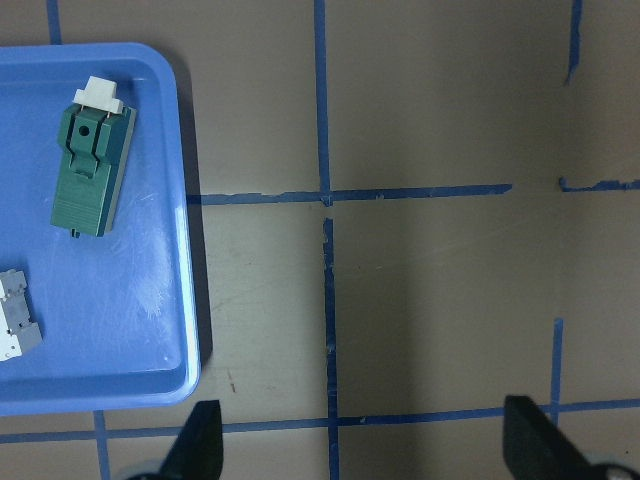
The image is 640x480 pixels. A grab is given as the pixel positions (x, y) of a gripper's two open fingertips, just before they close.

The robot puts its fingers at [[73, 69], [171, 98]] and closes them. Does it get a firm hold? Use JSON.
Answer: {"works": false, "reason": "off_balance"}

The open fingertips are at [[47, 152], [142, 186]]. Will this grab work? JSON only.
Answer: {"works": true}

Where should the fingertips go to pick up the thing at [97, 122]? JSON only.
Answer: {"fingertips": [[54, 146], [134, 167]]}

